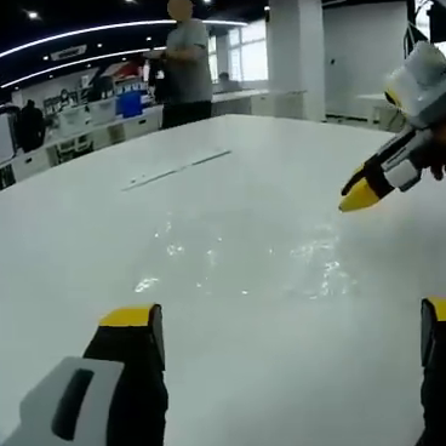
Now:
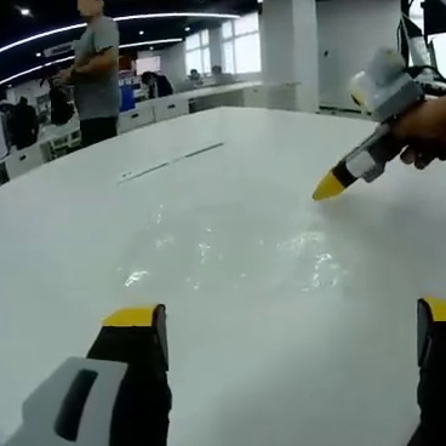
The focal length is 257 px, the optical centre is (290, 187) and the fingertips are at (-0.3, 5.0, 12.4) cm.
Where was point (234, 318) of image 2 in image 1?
[242, 324]
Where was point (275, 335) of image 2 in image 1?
[283, 341]
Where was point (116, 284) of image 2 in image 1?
[123, 289]
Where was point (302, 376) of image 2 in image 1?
[308, 382]
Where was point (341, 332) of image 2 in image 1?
[348, 339]
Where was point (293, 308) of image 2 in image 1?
[302, 315]
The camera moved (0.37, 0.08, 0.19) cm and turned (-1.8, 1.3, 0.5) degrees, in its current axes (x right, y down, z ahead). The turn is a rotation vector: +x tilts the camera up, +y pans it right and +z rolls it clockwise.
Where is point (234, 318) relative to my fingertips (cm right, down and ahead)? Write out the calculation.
In image 1: (242, 324)
Lens distortion: too large to triangulate
Estimated depth ≈ 19.0 cm
Right of the camera ≈ -4.6 cm
Down from the camera ≈ 10.9 cm
From the fingertips = (right, down, depth) - fingertips = (-4.6, 10.9, 19.0) - (-0.3, 5.0, 12.4) = (-4.3, 5.9, 6.6) cm
Between the fingers? no
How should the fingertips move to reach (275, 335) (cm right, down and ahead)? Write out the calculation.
In image 1: (283, 341)
Lens distortion: too large to triangulate
Estimated depth ≈ 17.5 cm
Right of the camera ≈ -1.1 cm
Down from the camera ≈ 11.4 cm
From the fingertips = (right, down, depth) - fingertips = (-1.1, 11.4, 17.5) - (-0.3, 5.0, 12.4) = (-0.8, 6.4, 5.1) cm
Between the fingers? no
